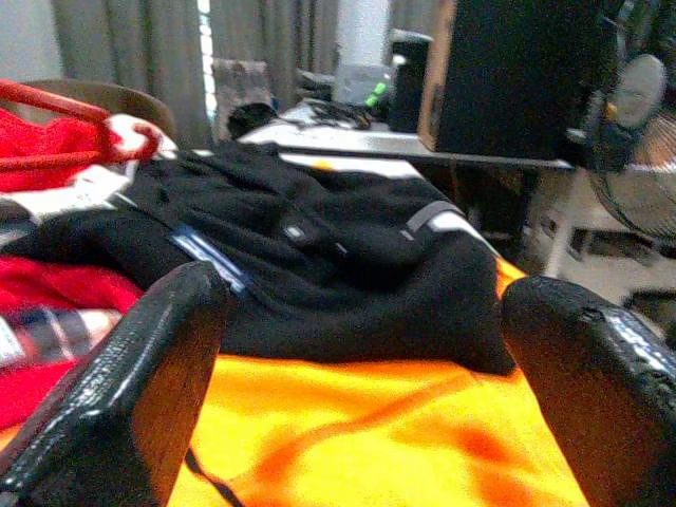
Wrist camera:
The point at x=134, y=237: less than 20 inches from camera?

Yes.

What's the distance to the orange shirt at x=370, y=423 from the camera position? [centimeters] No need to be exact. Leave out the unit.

17

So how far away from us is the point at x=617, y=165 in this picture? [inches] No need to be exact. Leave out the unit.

29

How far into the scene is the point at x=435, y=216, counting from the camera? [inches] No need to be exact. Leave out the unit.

11

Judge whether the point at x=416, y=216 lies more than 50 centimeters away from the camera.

No.

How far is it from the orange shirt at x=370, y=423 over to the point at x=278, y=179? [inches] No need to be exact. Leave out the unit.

9

